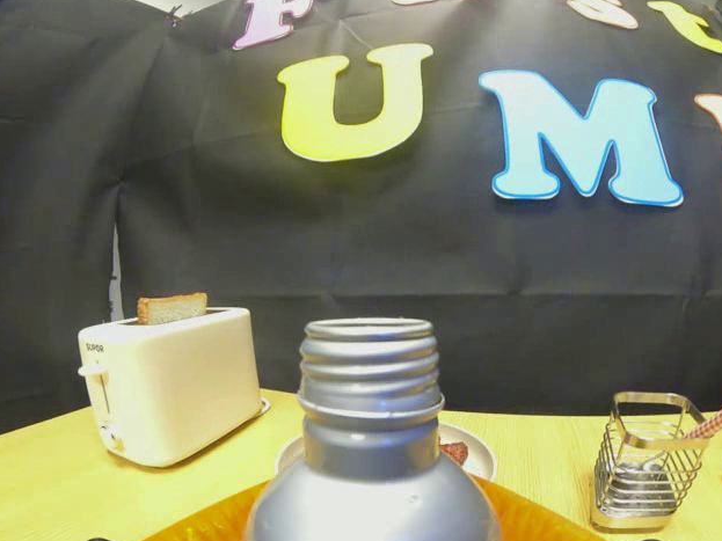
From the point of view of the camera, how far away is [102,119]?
810 mm

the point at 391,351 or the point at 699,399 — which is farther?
the point at 699,399

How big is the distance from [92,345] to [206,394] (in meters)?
0.143

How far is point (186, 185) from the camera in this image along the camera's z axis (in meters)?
0.776

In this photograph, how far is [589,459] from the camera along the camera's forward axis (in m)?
0.252

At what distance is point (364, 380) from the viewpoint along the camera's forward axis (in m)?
0.072

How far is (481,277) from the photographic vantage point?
546 millimetres

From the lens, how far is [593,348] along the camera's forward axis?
47.5cm

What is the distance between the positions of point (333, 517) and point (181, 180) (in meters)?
0.882

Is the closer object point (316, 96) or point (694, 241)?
point (694, 241)

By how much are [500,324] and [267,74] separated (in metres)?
0.764

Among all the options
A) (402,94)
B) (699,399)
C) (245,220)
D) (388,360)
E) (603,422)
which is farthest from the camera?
(245,220)

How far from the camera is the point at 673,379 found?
0.419 m

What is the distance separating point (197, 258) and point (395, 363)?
75.4cm

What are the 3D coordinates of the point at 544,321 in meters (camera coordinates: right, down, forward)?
(0.267, 0.077, 0.506)

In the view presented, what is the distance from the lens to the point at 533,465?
0.261 meters

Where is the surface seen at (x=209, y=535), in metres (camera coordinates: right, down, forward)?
(-0.045, 0.083, 0.076)

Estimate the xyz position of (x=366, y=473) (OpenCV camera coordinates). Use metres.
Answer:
(0.001, 0.048, 0.068)

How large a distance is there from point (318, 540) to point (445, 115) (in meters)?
0.665

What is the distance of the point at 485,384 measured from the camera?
1.723 feet

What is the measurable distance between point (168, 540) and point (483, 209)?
57.7cm

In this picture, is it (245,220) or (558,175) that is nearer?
(558,175)

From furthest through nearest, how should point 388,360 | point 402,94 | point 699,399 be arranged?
point 402,94 → point 699,399 → point 388,360
